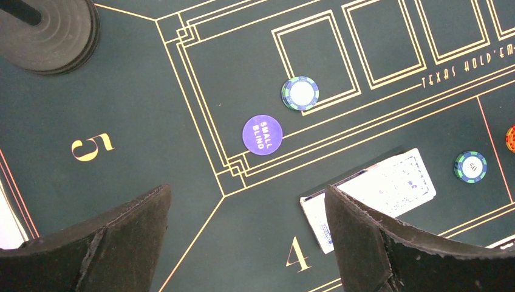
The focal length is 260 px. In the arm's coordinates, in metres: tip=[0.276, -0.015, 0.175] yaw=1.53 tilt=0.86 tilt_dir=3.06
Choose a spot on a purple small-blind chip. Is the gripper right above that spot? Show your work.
Purple small-blind chip: at (262, 135)
Going straight down, the gripper lands at: (246, 170)
Gap right in the image: about 0.018 m
Gap up in the image: about 0.041 m
Image right, in the arm's axes = (cos(yaw), sin(yaw)) = (cos(1.53), sin(1.53)) = (0.041, 0.999)
Image up, in the arm's axes = (-sin(yaw), cos(yaw)) = (-0.999, 0.041)
Move = gap right * image right + gap up * image up = 0.018 * (0.041, 0.999) + 0.041 * (-0.999, 0.041) = (-0.040, 0.020) m
Goal = tip + move = (0.276, -0.015) + (-0.040, 0.020) = (0.236, 0.005) m
Distance to move = sqrt((-0.040)^2 + 0.020^2) = 0.045 m
Lined up (within 0.02 m)? 0.045 >= 0.02, so no
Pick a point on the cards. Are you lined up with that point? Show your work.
Cards: at (388, 185)
Going straight down, the gripper lands at: (246, 170)
Gap right in the image: about 0.169 m
Gap up in the image: about -0.016 m
Image right, in the arm's axes = (cos(yaw), sin(yaw)) = (cos(1.53), sin(1.53)) = (0.041, 0.999)
Image up, in the arm's axes = (-sin(yaw), cos(yaw)) = (-0.999, 0.041)
Move = gap right * image right + gap up * image up = 0.169 * (0.041, 0.999) + (-0.016) * (-0.999, 0.041) = (0.023, 0.168) m
Goal = tip + move = (0.276, -0.015) + (0.023, 0.168) = (0.299, 0.153) m
Distance to move = sqrt(0.023^2 + 0.168^2) = 0.170 m
Lined up (within 0.02 m)? 0.170 >= 0.02, so no
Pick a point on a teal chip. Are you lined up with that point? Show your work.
Teal chip: at (300, 92)
Going straight down, the gripper lands at: (246, 170)
Gap right in the image: about 0.061 m
Gap up in the image: about 0.092 m
Image right, in the arm's axes = (cos(yaw), sin(yaw)) = (cos(1.53), sin(1.53)) = (0.041, 0.999)
Image up, in the arm's axes = (-sin(yaw), cos(yaw)) = (-0.999, 0.041)
Move = gap right * image right + gap up * image up = 0.061 * (0.041, 0.999) + 0.092 * (-0.999, 0.041) = (-0.089, 0.065) m
Goal = tip + move = (0.276, -0.015) + (-0.089, 0.065) = (0.187, 0.050) m
Distance to move = sqrt((-0.089)^2 + 0.065^2) = 0.110 m
Lined up (within 0.02 m)? 0.110 >= 0.02, so no
